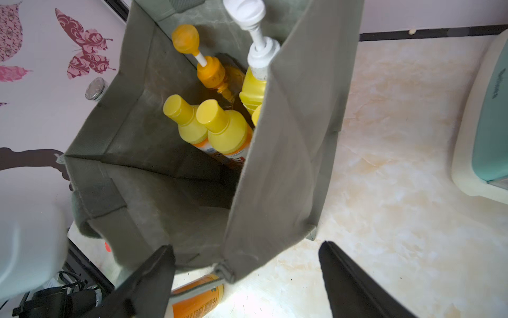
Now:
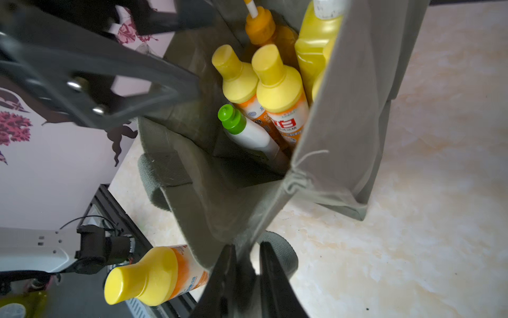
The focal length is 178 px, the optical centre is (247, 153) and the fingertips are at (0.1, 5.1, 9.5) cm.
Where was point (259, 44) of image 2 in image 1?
[211, 88]
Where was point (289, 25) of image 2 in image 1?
[240, 67]
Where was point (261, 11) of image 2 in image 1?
[210, 61]
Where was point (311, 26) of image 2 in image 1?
[250, 84]
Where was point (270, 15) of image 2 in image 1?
[218, 64]
